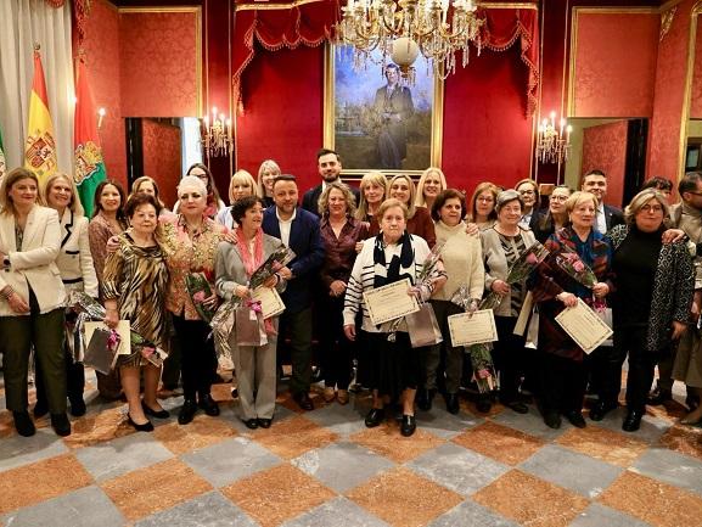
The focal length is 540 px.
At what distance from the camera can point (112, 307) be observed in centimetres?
303

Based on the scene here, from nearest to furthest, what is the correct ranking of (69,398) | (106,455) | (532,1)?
(106,455)
(69,398)
(532,1)

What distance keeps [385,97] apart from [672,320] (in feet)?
14.8

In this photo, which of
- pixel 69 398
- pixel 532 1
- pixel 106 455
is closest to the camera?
pixel 106 455

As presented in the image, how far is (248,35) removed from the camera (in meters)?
6.39

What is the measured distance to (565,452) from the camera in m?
2.97

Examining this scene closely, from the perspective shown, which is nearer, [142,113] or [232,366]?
[232,366]

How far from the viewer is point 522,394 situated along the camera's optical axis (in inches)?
148

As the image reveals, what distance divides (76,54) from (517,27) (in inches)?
194

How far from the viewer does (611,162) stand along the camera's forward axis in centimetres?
698

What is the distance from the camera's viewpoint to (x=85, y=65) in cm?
587

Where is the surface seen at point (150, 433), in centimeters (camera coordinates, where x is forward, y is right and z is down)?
(313, -117, 99)

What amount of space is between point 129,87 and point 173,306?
4.61m

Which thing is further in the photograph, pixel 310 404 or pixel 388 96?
pixel 388 96

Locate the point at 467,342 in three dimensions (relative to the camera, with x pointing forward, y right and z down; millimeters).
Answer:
(3212, 686, 465)

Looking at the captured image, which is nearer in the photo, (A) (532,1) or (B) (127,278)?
(B) (127,278)

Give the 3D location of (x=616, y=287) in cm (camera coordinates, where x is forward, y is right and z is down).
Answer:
(328, 158, 14)

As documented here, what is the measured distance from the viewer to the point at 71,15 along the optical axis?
5622 millimetres

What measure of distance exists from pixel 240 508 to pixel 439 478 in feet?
3.15

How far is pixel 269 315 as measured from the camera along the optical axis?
122 inches

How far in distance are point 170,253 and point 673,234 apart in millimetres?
2846

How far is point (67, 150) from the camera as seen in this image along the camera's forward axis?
18.2 feet

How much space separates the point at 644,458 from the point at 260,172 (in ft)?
10.4
